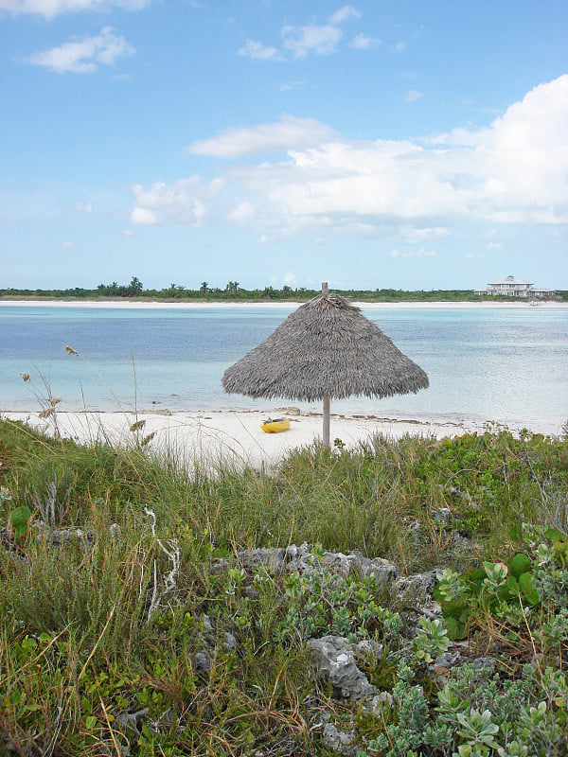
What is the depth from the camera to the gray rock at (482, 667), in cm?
221.5
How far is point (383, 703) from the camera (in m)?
2.033
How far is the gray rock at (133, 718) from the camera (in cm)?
200.6
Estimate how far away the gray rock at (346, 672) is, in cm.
214.8
